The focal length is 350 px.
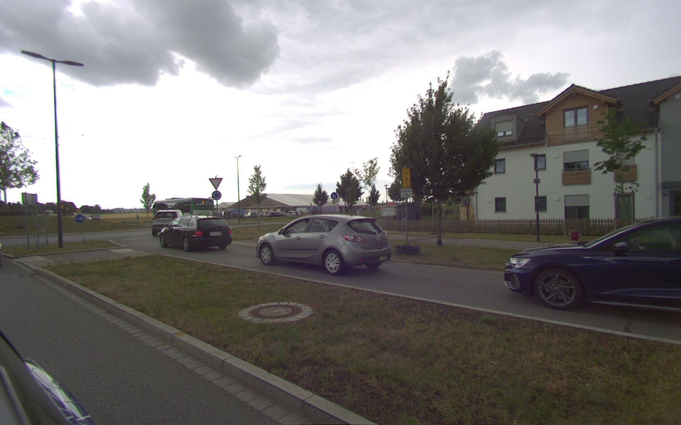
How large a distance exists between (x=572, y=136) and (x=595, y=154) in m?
1.78

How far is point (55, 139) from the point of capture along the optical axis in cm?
1566

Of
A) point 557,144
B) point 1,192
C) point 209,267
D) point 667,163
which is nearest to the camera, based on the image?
point 209,267

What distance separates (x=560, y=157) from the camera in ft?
79.4

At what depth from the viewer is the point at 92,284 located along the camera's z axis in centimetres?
711

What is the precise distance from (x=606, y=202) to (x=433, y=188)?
15720 mm

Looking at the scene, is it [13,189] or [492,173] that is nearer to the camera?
[492,173]

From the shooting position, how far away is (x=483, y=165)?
1426 cm

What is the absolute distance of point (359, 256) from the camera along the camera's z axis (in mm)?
8087

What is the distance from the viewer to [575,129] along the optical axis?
23.5 metres

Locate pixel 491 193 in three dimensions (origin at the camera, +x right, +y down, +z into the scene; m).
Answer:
(12.09, -1.32, 27.34)

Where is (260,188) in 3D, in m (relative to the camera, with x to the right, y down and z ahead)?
(-6.40, -1.89, 30.50)

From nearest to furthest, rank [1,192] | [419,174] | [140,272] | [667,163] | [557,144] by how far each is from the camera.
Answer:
[140,272] → [419,174] → [667,163] → [557,144] → [1,192]

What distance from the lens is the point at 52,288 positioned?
7.50 metres

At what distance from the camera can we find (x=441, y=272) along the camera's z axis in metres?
8.85

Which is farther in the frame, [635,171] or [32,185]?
[32,185]

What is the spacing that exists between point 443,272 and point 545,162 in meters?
20.9

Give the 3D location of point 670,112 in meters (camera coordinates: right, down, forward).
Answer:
(19.43, -5.58, 20.52)

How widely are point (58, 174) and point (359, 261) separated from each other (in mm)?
15296

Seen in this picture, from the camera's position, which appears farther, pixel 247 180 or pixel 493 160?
pixel 247 180

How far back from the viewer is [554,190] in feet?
80.3

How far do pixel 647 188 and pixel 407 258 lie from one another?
1939 centimetres

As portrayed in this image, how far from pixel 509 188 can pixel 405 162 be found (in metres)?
15.6
